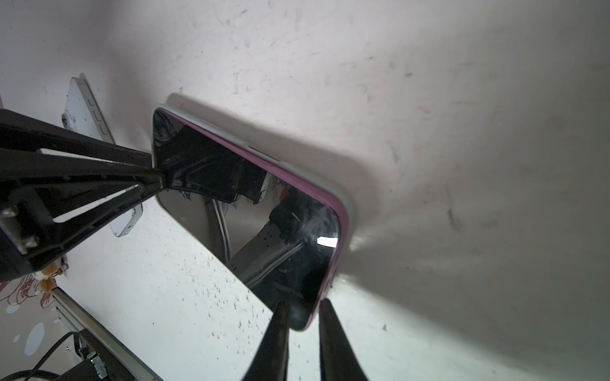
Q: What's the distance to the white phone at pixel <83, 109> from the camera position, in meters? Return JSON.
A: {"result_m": 0.207}
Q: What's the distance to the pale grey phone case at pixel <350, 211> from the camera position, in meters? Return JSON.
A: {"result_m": 0.097}
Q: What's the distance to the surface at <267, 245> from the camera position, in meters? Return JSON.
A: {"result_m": 0.116}
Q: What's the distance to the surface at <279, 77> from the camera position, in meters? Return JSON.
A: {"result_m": 0.100}
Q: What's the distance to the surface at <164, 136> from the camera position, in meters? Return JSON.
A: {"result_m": 0.143}
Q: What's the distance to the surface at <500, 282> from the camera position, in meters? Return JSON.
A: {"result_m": 0.076}
